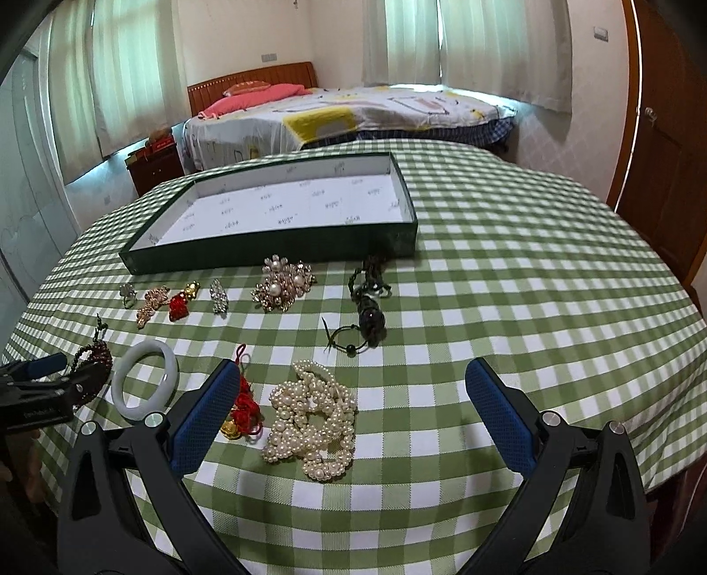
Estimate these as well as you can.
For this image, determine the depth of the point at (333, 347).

The camera is 17.3cm from the point at (333, 347).

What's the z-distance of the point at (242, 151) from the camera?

About 86.5cm.

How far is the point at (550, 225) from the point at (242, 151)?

Best guess: 98.2cm.

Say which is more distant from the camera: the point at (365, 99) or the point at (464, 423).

The point at (365, 99) is further.

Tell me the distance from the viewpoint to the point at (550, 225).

About 26.9cm.

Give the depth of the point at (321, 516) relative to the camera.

The camera is 9.6cm from the point at (321, 516).

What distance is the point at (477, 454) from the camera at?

Somewhere near 11.2cm.

